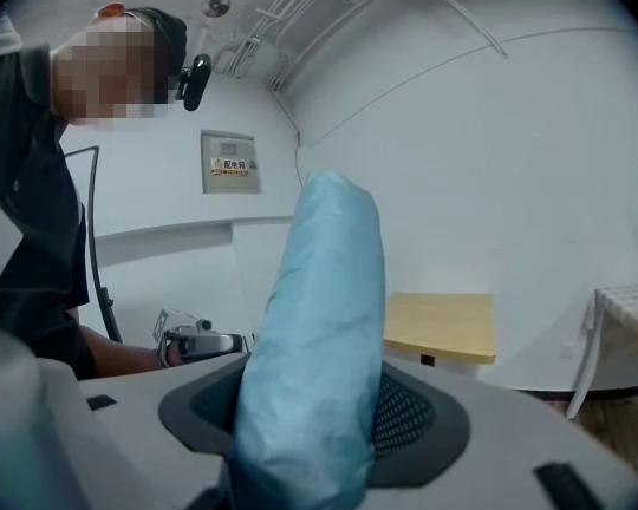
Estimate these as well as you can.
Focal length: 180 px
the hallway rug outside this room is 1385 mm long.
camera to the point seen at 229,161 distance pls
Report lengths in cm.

124.4cm.

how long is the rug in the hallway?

1385 mm

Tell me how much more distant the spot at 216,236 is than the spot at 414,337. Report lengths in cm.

62.0cm.

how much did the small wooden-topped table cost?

i can't tell its price from the photo.

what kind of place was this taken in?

a plain white-walled room

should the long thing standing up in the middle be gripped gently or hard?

gently

